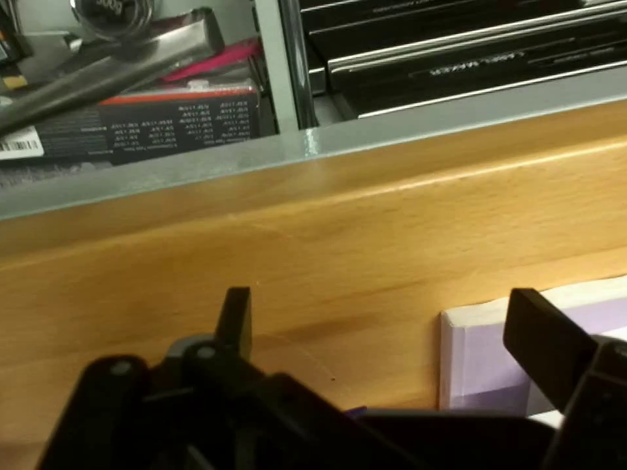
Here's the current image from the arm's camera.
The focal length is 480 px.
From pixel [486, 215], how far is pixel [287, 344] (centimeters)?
around 11.3cm
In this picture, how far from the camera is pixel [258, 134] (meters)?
around 0.302m
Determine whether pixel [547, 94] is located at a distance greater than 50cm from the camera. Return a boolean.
false
